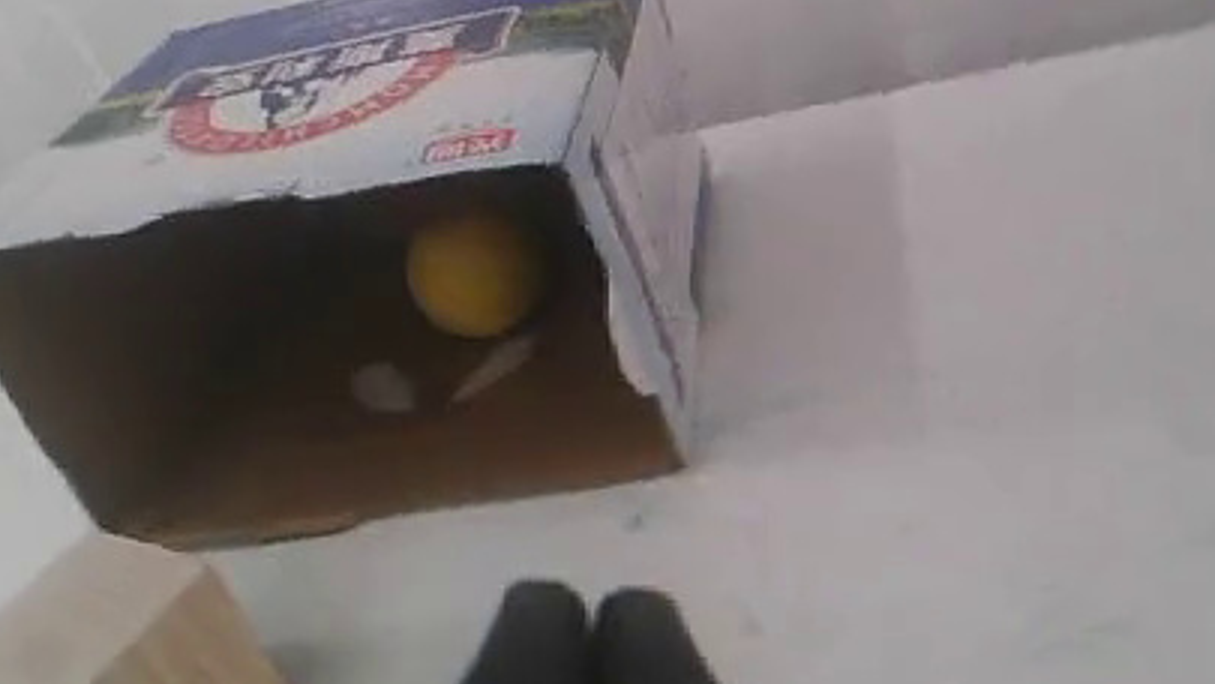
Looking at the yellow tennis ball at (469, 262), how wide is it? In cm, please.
Best guess: 5.7 cm.
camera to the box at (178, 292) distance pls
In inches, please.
26.0 in from the camera.
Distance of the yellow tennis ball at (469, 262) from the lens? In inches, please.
Its depth is about 24.6 in.
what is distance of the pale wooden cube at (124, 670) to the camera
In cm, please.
Looks like 43.0 cm.
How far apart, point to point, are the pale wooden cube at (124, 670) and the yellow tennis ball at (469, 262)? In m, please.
0.245 m
